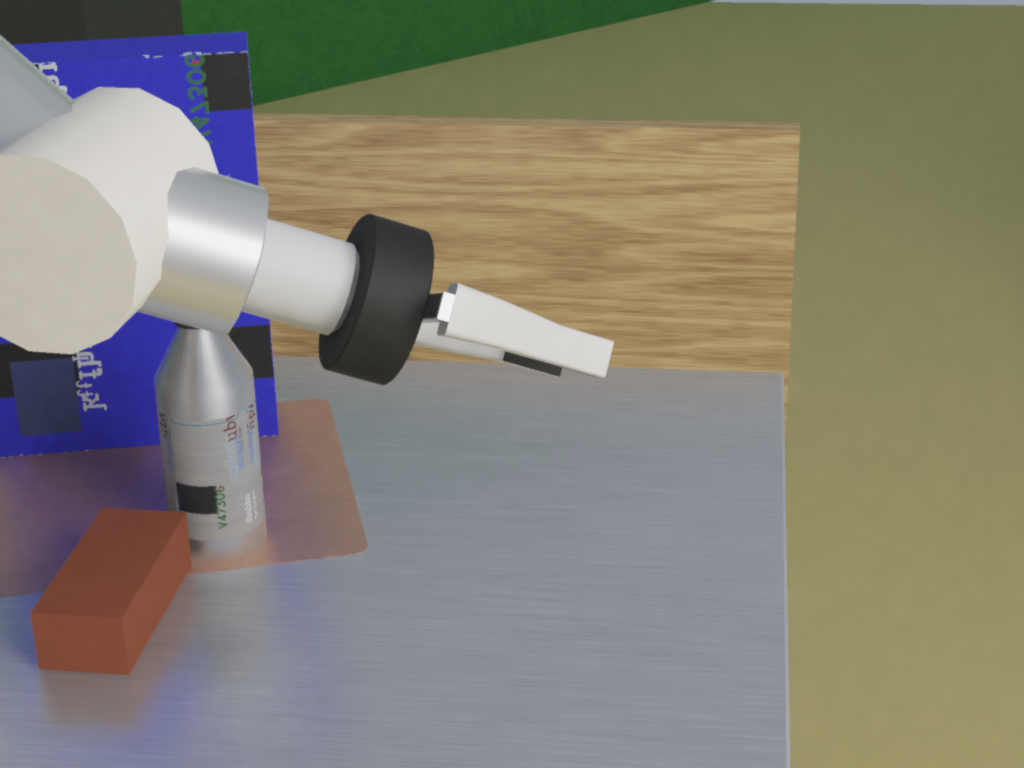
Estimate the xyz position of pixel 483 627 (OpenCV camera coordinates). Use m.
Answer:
(-0.017, 0.147, 1.147)

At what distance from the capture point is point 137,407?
1357 millimetres

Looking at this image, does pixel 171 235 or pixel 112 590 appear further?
pixel 112 590

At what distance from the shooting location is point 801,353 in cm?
334.5

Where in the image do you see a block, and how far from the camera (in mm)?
[112, 591], 1118 mm

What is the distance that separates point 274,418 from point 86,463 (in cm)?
13.7

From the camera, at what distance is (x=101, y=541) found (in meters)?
1.17

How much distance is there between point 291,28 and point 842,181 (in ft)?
4.81

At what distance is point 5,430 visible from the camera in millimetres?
1351

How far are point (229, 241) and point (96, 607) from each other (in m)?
0.38

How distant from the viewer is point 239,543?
1224 mm

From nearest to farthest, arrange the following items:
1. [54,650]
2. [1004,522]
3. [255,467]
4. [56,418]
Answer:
[54,650] < [255,467] < [56,418] < [1004,522]

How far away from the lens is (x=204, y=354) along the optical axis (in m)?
1.18

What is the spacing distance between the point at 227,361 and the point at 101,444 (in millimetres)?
226

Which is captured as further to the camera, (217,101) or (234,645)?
(217,101)

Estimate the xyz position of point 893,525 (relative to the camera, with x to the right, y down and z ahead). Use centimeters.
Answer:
(56.1, 20.8, 279.4)

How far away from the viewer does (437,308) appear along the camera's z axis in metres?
0.80

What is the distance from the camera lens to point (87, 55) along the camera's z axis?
4.137ft
